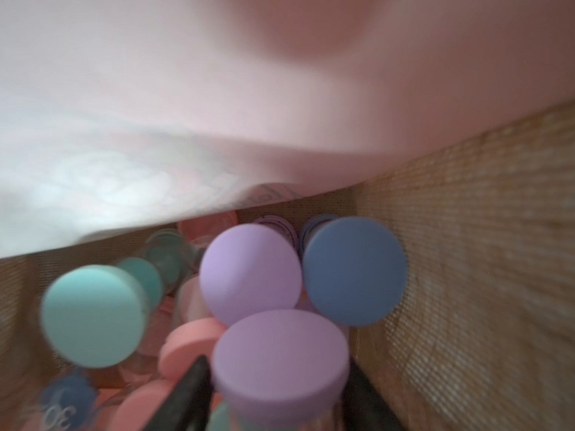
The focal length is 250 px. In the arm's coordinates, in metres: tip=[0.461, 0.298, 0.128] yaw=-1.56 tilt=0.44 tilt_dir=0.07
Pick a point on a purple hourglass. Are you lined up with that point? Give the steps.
Purple hourglass: at (279, 356)
Where the gripper would land: (281, 366)
Offset right in the image ≈ 0.000 m
Offset up in the image ≈ 0.012 m
Image right, in the arm's axes = (cos(yaw), sin(yaw)) = (cos(-1.56), sin(-1.56)) = (0.011, -1.000)
Image up, in the arm's axes = (-sin(yaw), cos(yaw)) = (1.000, 0.011)
Move = offset right * image right + offset up * image up = 0.000 * (0.011, -1.000) + 0.012 * (1.000, 0.011) = (0.012, 0.000) m
New position = tip + move = (0.461, 0.298) + (0.012, 0.000) = (0.473, 0.298) m
Length of the move = sqrt(0.012^2 + 0.000^2) = 0.012 m
Lined up (within 0.02 m)? 0.012 < 0.02, so yes
